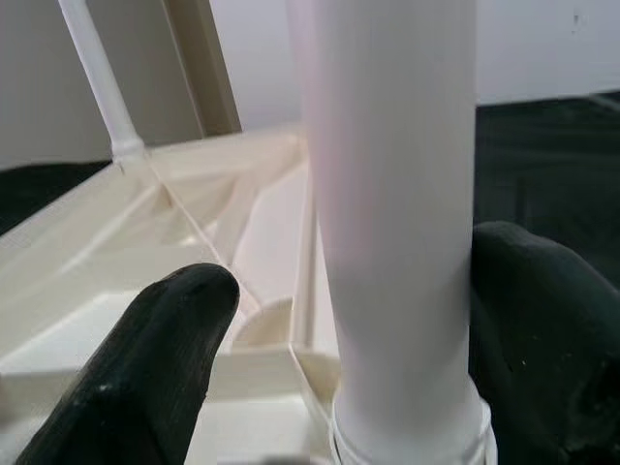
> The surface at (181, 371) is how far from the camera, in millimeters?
68 mm
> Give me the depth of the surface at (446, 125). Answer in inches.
2.9 in
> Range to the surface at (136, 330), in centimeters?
6.5 cm
